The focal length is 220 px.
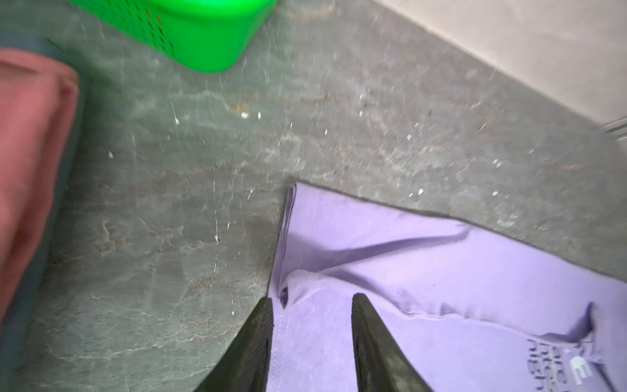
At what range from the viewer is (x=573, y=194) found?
38.1cm

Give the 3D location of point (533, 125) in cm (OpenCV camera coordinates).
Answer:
(40.9, -10.7, 40.6)

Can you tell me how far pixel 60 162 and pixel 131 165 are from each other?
41mm

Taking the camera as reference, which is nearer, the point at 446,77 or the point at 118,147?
the point at 118,147

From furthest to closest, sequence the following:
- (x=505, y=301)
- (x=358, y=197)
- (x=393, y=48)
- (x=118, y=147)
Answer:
(x=393, y=48)
(x=505, y=301)
(x=358, y=197)
(x=118, y=147)

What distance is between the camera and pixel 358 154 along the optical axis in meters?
0.250

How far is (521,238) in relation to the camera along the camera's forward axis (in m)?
0.299

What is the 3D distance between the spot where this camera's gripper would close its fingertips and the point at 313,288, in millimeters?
93

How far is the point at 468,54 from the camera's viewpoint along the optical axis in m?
0.404

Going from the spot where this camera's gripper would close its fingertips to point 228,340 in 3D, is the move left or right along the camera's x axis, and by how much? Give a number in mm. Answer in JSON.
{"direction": "left", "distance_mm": 61}

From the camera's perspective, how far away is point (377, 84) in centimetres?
29.6

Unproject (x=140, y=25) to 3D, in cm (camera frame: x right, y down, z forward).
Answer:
(-13.8, -12.1, 17.4)

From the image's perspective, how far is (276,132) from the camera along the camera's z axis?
224 millimetres

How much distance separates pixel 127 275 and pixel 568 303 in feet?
1.624

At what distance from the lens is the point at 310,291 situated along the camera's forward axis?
182 millimetres

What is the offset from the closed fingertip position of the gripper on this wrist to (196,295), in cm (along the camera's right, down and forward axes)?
(-8.6, 2.3, 6.7)

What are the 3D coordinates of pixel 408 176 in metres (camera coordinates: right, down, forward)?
(0.114, -0.013, 0.265)

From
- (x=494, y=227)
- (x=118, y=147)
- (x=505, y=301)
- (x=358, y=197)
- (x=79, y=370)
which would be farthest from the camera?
(x=494, y=227)

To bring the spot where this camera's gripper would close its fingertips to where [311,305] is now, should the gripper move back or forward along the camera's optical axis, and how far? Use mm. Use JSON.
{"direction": "forward", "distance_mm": 90}

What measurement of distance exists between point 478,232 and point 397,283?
0.142m

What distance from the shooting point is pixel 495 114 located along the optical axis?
1.228ft

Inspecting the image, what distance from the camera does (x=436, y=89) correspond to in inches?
13.31

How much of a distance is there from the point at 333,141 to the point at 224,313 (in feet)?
0.591

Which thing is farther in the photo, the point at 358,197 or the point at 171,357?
the point at 358,197

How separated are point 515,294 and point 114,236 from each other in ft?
1.343

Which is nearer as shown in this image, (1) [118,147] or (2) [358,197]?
(1) [118,147]

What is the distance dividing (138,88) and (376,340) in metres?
0.248
